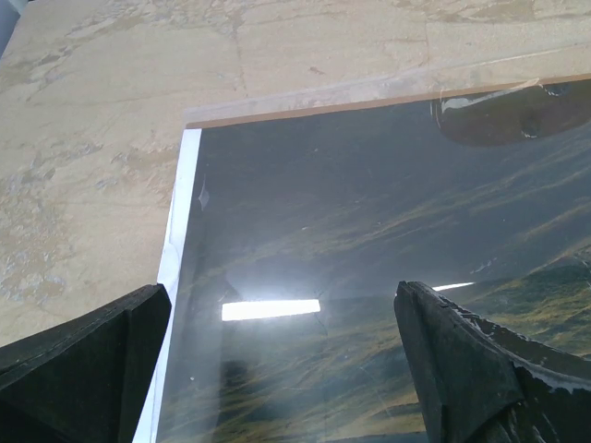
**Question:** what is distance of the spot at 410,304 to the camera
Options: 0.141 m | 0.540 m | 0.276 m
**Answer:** 0.141 m

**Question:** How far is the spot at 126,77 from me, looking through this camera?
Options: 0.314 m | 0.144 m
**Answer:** 0.314 m

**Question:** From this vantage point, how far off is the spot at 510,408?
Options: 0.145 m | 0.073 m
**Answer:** 0.073 m

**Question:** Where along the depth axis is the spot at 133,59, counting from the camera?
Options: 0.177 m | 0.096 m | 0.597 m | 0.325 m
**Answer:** 0.325 m

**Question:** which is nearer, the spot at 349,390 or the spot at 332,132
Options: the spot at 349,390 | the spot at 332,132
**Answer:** the spot at 349,390

